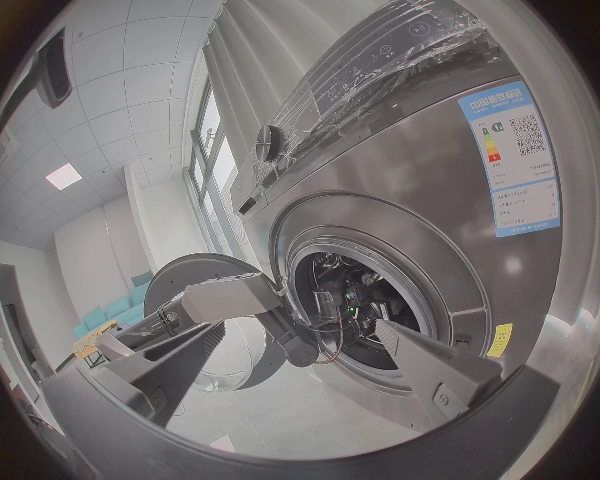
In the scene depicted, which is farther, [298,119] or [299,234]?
[299,234]

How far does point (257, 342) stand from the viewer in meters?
0.376

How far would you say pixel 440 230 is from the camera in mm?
113

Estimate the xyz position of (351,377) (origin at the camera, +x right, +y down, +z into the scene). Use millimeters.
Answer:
(136, 366, 336)

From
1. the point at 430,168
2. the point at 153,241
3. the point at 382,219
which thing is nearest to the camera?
the point at 430,168

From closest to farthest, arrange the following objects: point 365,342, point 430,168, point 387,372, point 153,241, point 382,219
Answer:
point 430,168, point 382,219, point 387,372, point 365,342, point 153,241

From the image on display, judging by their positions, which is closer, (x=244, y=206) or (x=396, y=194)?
(x=396, y=194)

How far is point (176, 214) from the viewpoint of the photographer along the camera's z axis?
10.052 ft

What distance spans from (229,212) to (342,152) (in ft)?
8.289

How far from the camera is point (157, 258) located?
267.5cm

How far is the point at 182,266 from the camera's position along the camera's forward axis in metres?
0.354

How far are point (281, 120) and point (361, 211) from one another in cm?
17.1

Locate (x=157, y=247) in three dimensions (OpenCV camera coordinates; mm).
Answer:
(-2982, 165, 2705)

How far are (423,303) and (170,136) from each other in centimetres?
348.3

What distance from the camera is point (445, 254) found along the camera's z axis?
4.60 inches

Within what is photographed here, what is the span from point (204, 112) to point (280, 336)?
9.452 feet

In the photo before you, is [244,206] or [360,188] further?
[244,206]

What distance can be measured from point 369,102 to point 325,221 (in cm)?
15.2

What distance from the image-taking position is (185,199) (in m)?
3.234

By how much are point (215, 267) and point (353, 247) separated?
1.089 feet

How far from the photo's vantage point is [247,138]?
0.918 meters

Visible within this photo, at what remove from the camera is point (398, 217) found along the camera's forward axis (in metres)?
0.141

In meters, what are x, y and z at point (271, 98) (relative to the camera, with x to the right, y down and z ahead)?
(-0.151, -0.746, 0.682)
